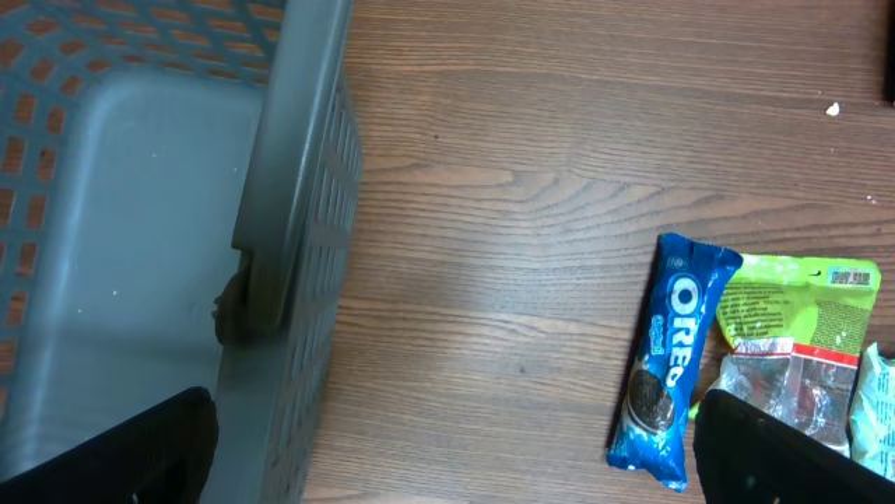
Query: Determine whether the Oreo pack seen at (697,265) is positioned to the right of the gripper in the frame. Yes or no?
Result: Yes
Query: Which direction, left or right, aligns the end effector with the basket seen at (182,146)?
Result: Left
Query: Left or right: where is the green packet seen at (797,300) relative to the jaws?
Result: Right
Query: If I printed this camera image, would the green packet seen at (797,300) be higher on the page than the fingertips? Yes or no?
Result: Yes
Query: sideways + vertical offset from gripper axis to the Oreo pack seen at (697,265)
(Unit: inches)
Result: Right: 7.9 inches and down: 3.8 inches
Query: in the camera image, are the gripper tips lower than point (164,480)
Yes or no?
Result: No
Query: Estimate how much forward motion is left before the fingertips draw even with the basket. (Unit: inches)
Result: 12.3 inches
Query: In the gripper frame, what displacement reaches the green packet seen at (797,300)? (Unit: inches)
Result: Right: 11.2 inches, down: 4.9 inches and forward: 9.5 inches
